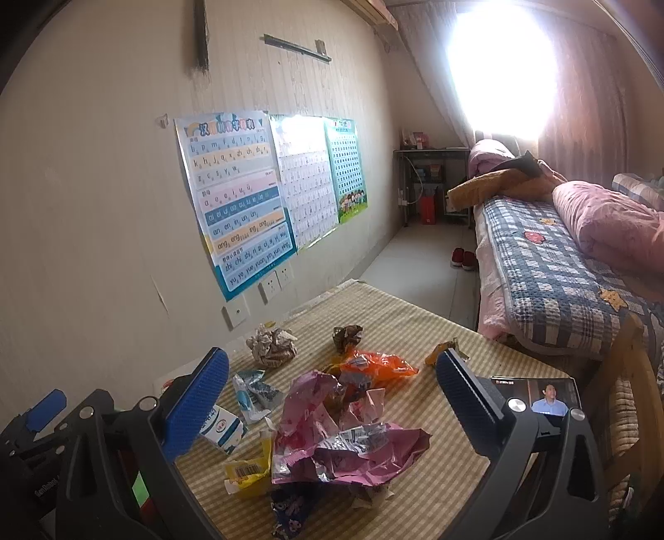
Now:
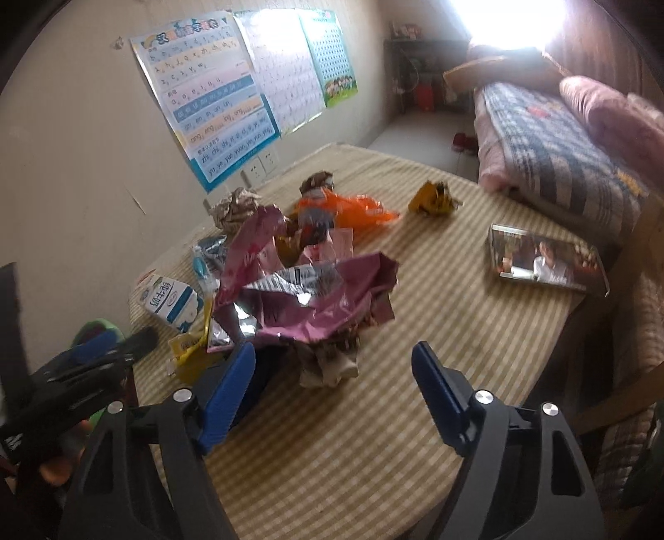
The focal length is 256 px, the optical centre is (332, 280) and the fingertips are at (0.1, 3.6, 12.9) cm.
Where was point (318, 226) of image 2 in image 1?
[359, 387]
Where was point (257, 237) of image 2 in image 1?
[315, 398]
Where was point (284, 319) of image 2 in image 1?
[344, 465]
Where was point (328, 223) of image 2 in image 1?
[366, 384]
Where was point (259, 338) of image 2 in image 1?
[333, 484]
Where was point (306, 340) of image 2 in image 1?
[370, 484]
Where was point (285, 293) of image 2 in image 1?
[349, 450]
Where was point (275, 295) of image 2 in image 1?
[341, 452]
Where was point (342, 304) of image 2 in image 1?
[392, 460]
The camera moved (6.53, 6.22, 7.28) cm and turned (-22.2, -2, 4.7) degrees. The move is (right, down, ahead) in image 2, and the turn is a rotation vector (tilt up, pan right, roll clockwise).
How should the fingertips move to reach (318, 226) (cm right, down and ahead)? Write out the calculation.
Same point in image 1: (359, 387)
Lens distortion: too large to triangulate
Estimated depth: about 25.6 cm
Right of the camera = (x - centre x) * depth / focal length = (318 - 332) * 25.6 / 256 = -1.4 cm
Down from the camera = (y - centre y) * depth / focal length = (226 - 280) * 25.6 / 256 = -5.4 cm
Offset = (right, down, depth) - fingertips = (-1.4, -5.4, 25.6) - (0.1, 3.6, 12.9) = (-1.5, -9.0, 12.7) cm
Between the fingers? no
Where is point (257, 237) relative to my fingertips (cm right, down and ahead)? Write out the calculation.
Same point in image 1: (315, 398)
Lens distortion: small
With the camera's turn undone = (315, 398) rotated by (22.2, 2, -4.7) degrees = (330, 292)
Parallax in x = 330 - 257 = 73 px
Pixels from centre = 330 - 332 = -2 px
Depth = (focal length * move right - pixels from centre * move ahead) / parallax = (256 * 6.53 - (-2) * 7.28) / 73 = (1671.68 - (-14.56)) / 73 = 1686.24 / 73 = 23.1 cm
Right of the camera: about -7.1 cm
Down from the camera: about -4.0 cm
Offset = (right, down, depth) - fingertips = (-7.1, -4.0, 23.1) - (0.1, 3.6, 12.9) = (-7.2, -7.6, 10.2) cm
Between the fingers? no
